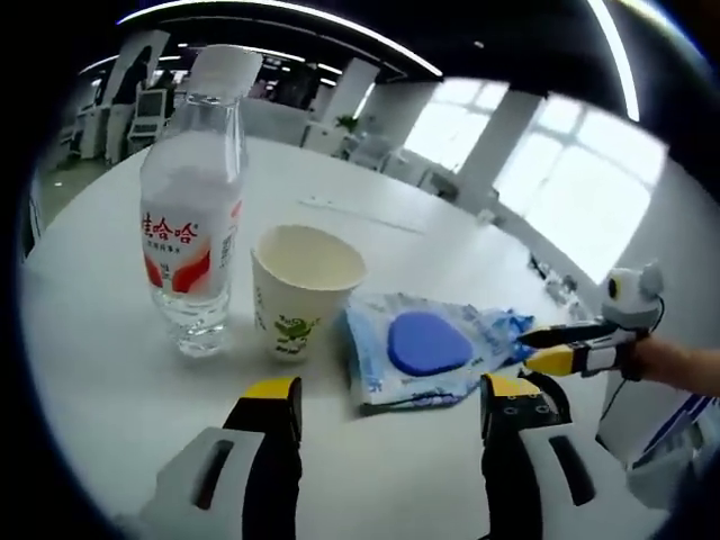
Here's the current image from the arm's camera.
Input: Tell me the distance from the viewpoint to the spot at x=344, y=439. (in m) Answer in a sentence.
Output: The estimated depth of the spot at x=344, y=439 from the camera is 0.13 m.
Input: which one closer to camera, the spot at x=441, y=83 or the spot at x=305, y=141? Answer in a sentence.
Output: Looking at the spot at x=441, y=83 and the spot at x=305, y=141, the camera sits closer to the spot at x=305, y=141.
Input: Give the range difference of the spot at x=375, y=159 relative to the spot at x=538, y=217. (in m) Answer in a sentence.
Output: Depth-wise, the spot at x=375, y=159 exceeds the spot at x=538, y=217 by 0.83 m.
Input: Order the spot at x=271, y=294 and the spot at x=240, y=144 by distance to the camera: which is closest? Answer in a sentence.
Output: Of the spot at x=271, y=294 and the spot at x=240, y=144, the camera is closer to the spot at x=240, y=144.
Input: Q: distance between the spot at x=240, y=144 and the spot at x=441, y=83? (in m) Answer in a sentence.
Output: The vector from the spot at x=240, y=144 to the spot at x=441, y=83 has a length of 4.76 m.
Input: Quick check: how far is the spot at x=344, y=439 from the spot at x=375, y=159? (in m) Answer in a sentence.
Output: Between the spot at x=344, y=439 and the spot at x=375, y=159, the distance is 3.24 m.
